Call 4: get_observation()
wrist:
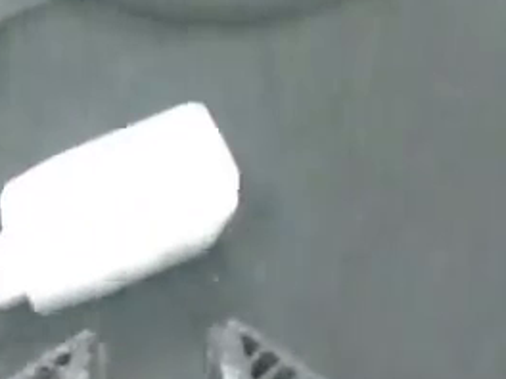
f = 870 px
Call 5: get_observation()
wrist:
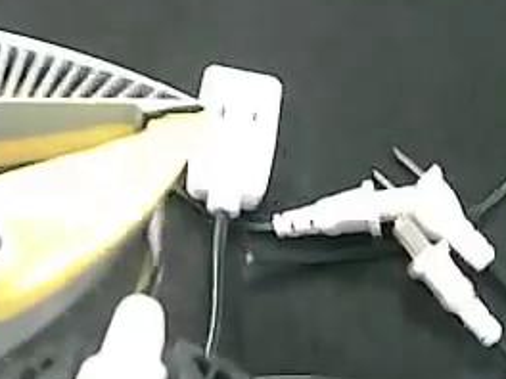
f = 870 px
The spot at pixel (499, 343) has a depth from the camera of thirty-two centimetres.
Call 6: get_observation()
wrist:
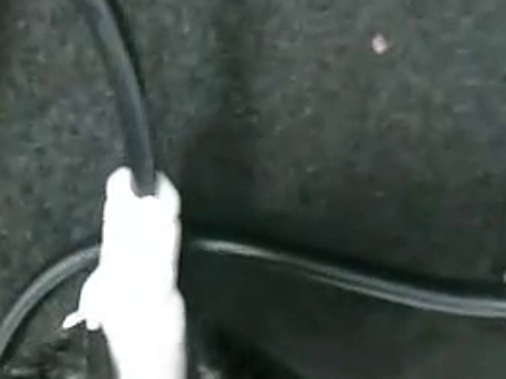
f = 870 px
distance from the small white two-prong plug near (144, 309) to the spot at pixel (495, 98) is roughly five centimetres
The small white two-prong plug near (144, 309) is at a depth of eleven centimetres.
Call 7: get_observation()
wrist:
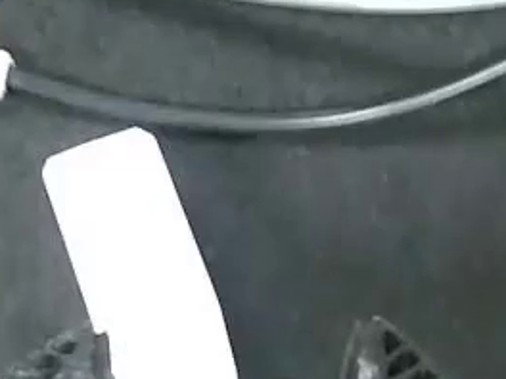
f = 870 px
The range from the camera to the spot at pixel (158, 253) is fifteen centimetres.
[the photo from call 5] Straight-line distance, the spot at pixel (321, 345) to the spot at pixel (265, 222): five centimetres.
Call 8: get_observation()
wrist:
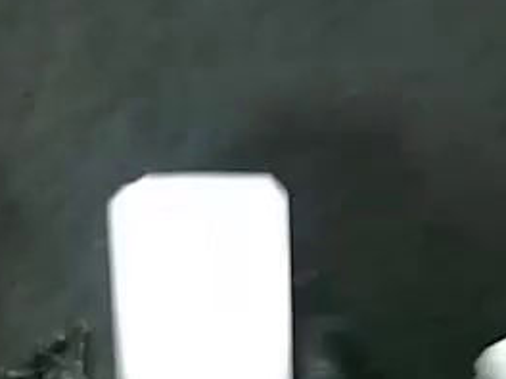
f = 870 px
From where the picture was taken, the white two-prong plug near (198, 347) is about twelve centimetres away.
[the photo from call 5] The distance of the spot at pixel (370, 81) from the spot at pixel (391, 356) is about eleven centimetres.
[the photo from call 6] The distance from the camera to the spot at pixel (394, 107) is twelve centimetres.
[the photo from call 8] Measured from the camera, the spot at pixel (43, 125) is fourteen centimetres away.
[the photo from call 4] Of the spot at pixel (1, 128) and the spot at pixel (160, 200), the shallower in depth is the spot at pixel (160, 200).
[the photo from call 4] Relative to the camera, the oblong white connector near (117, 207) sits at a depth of eighteen centimetres.
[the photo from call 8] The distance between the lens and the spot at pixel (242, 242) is twelve centimetres.
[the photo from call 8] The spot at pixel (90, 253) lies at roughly fifteen centimetres from the camera.
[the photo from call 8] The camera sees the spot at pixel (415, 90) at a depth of fourteen centimetres.
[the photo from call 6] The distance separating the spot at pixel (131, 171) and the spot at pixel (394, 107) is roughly three centimetres.
